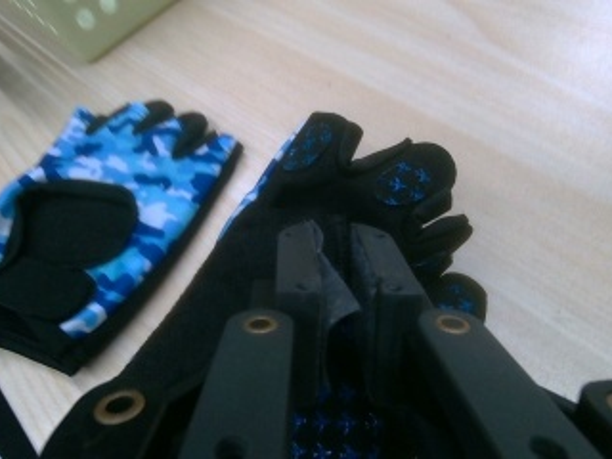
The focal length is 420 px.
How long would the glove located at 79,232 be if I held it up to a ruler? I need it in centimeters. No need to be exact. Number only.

12

